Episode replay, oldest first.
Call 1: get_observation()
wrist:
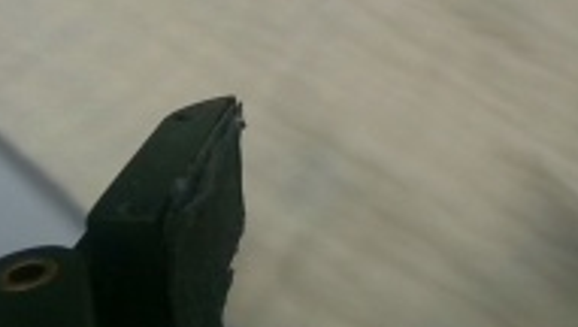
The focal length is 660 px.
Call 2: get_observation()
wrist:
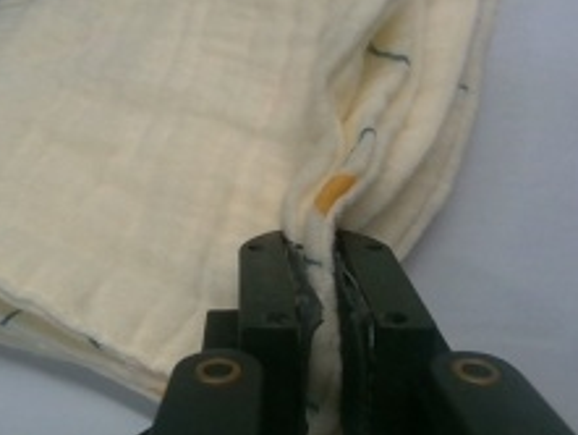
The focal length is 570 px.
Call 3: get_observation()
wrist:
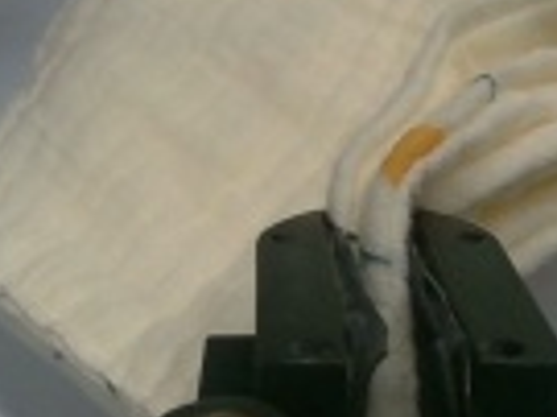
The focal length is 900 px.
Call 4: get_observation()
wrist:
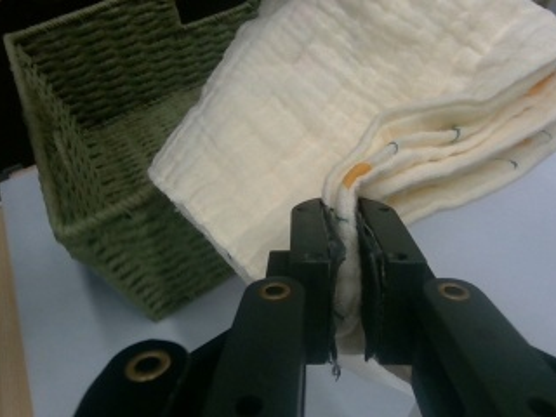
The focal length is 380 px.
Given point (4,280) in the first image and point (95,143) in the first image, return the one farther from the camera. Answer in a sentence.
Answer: The more distant is point (95,143) in the first image.
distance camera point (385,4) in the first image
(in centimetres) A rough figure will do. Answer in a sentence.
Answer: The camera is 15 cm from point (385,4) in the first image.
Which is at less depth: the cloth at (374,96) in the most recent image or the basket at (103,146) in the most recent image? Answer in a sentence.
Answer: The cloth sits closer.
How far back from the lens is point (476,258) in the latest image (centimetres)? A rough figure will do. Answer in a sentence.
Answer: It's about 28 cm away.
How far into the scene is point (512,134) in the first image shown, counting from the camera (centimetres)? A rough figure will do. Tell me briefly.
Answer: Estimated at 13 cm.
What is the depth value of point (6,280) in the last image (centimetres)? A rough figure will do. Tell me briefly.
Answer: Roughly 34 cm.
